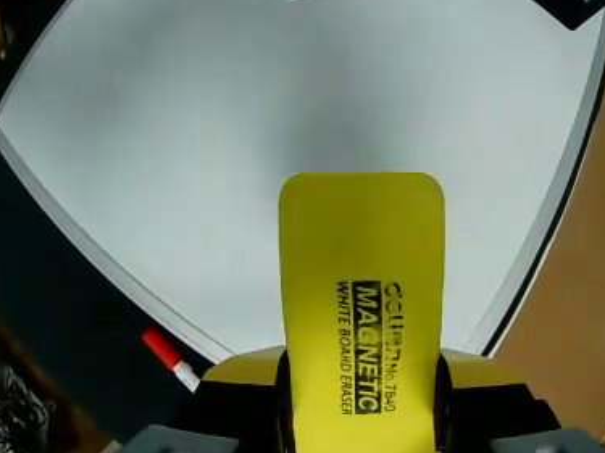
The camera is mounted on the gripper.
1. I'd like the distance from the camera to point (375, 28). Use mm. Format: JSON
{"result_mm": 257}
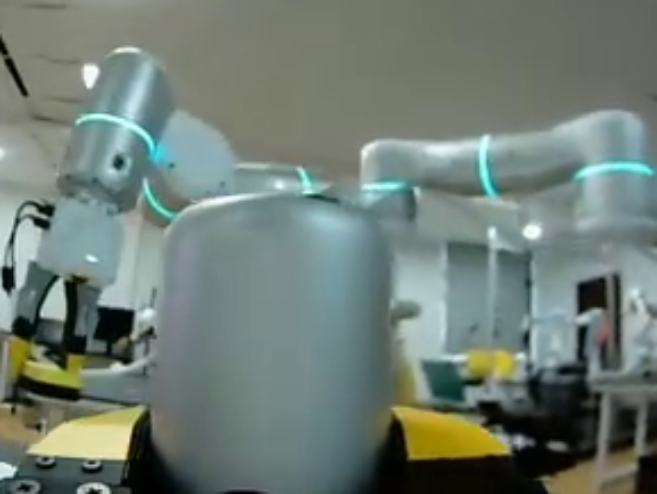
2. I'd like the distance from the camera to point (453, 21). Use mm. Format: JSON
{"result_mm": 2357}
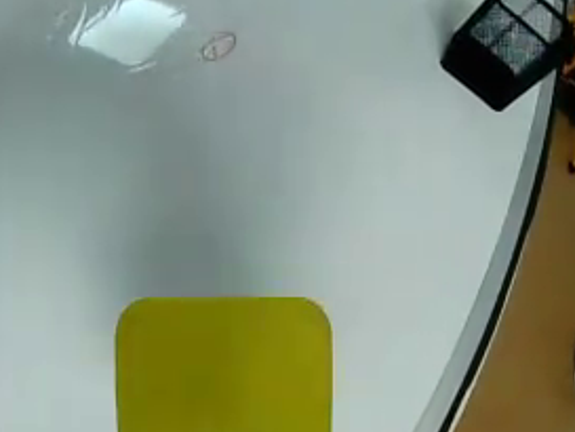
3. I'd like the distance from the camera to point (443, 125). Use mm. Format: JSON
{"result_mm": 351}
